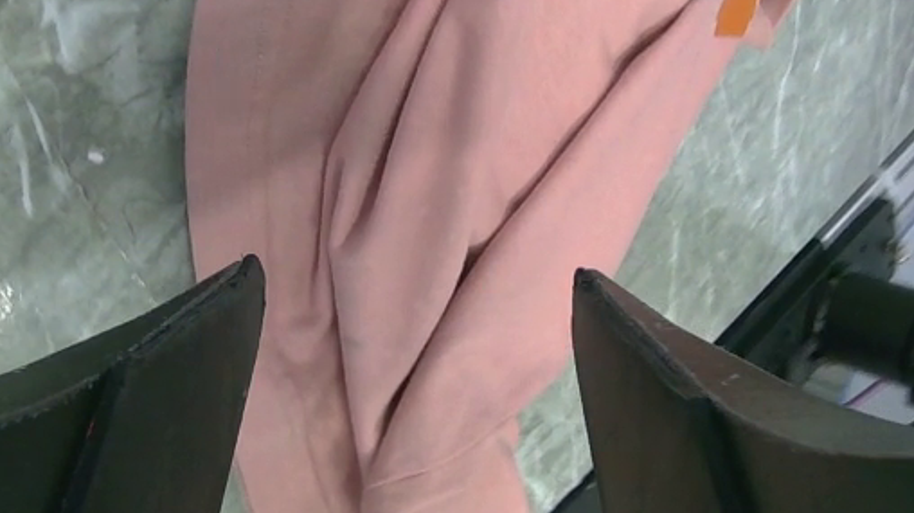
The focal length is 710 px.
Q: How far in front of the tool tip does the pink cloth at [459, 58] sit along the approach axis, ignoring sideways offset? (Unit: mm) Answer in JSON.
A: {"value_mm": 101}
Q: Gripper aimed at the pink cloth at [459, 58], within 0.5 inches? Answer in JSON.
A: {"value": false}
